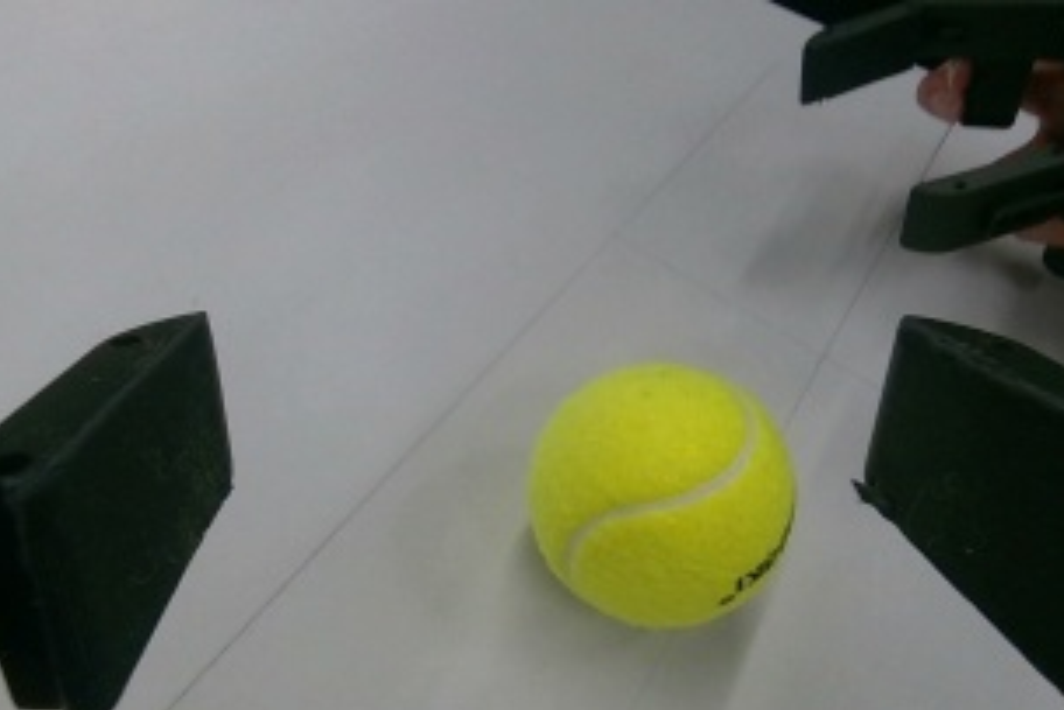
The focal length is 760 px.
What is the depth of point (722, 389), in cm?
18.2
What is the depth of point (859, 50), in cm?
27.2
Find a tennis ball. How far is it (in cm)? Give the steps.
Position in the image: (663, 473)
Edges: (530, 494), (792, 494)
Size in pixels = 792 - 530 = 262 px
Real size ≈ 6.2 cm
Depth = focal length × real size / size in pixels = 760 × 6.2 / 262 = 18.0 cm
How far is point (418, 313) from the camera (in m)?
0.26
